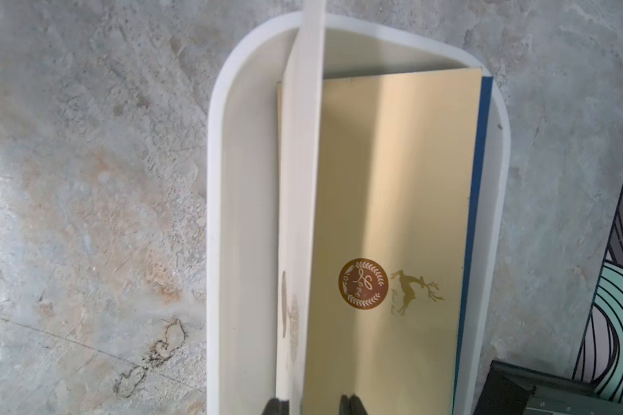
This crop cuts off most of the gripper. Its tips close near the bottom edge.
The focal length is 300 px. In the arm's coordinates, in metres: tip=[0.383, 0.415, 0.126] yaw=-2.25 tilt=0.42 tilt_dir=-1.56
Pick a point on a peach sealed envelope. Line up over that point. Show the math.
Peach sealed envelope: pixel (395, 184)
Spot straight below the gripper: (309, 412)
Error right in the image ≈ 0.058 m
Error up in the image ≈ 0.065 m
Image right, in the arm's axes = (cos(yaw), sin(yaw)) = (cos(-2.25), sin(-2.25)) = (-0.628, -0.778)
Image up, in the arm's axes = (-sin(yaw), cos(yaw)) = (0.778, -0.628)
Move = error right * image right + error up * image up = 0.058 * (-0.628, -0.778) + 0.065 * (0.778, -0.628) = (0.014, -0.086) m
New position = tip + move = (0.383, 0.415) + (0.014, -0.086) = (0.397, 0.329) m
Length of the move = sqrt(0.014^2 + (-0.086)^2) = 0.087 m
Lined up to begin with (within 0.02 m)? 0.087 >= 0.02, so no
